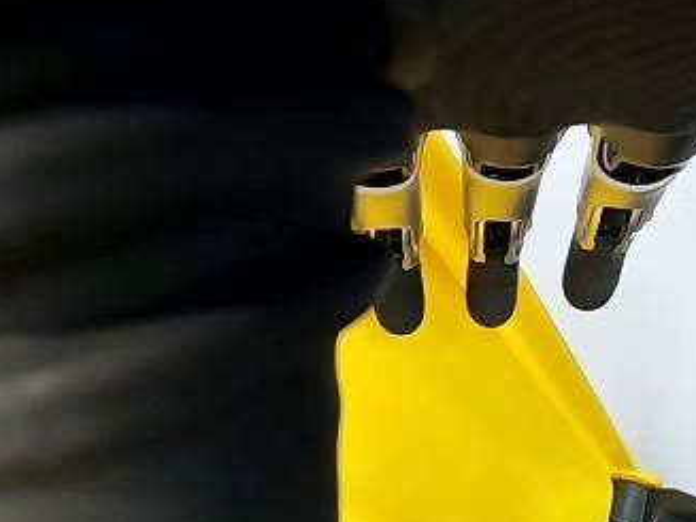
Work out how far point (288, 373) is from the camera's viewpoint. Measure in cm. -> approximately 5.6 centimetres
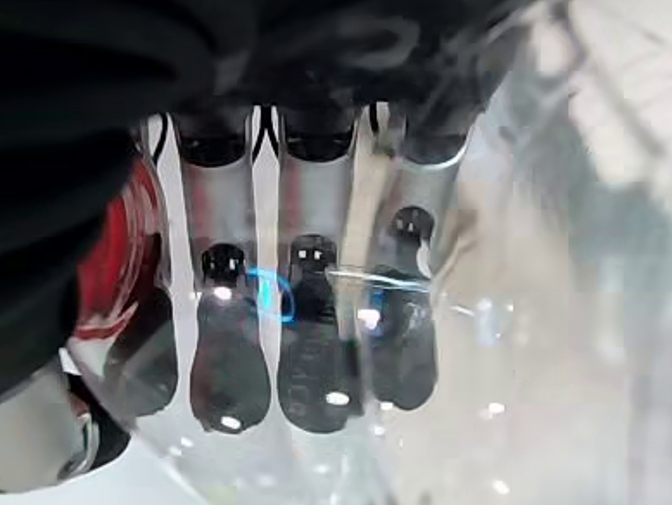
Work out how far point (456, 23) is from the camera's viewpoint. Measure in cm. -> approximately 7.8 centimetres
